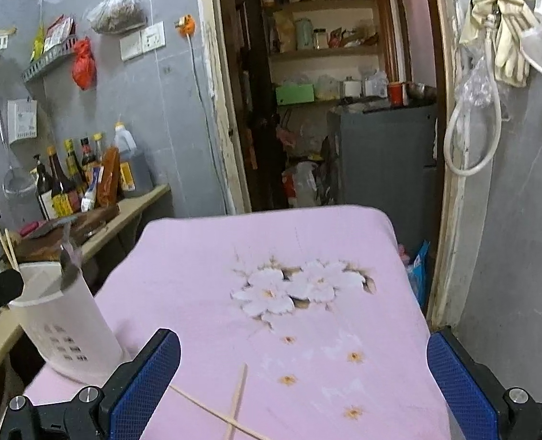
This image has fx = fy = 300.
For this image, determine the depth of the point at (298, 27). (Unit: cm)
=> 174.4 centimetres.
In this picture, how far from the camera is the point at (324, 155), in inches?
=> 70.7 inches.
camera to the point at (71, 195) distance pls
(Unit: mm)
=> 841 millimetres.
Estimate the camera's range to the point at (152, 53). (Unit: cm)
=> 77.4 centimetres.
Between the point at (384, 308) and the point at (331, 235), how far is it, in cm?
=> 18.5 centimetres.
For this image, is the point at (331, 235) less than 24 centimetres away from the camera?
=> No.
